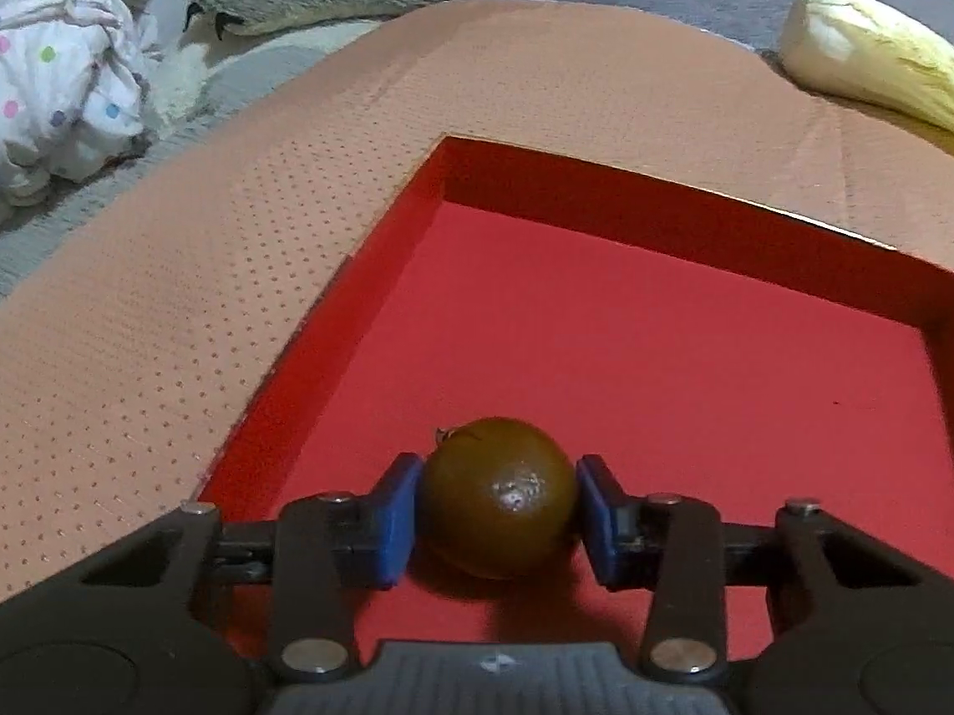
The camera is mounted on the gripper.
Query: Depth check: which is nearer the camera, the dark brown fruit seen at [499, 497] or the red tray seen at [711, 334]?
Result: the dark brown fruit
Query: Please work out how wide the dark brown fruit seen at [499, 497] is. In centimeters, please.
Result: 3.4 centimeters
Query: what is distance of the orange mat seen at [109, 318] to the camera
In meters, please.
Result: 0.211 meters
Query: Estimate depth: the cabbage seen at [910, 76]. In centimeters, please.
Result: 34.1 centimeters
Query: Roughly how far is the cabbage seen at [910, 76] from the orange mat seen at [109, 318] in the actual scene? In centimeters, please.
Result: 48.7 centimeters
